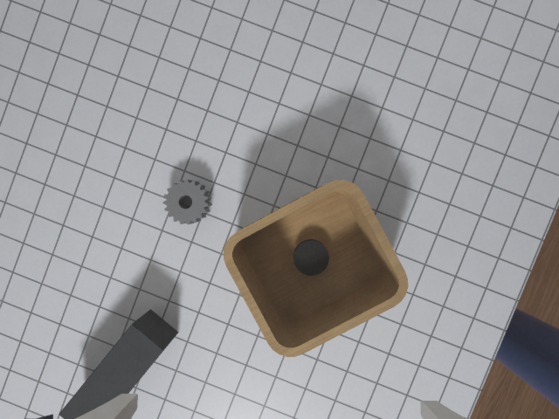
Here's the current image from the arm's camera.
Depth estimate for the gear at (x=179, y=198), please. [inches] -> 15.6 inches
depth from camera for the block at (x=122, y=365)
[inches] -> 14.7 inches
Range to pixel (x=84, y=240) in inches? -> 16.6 inches
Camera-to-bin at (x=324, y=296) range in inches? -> 16.3 inches
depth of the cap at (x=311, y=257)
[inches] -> 15.7 inches
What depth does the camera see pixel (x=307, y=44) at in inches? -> 16.1 inches
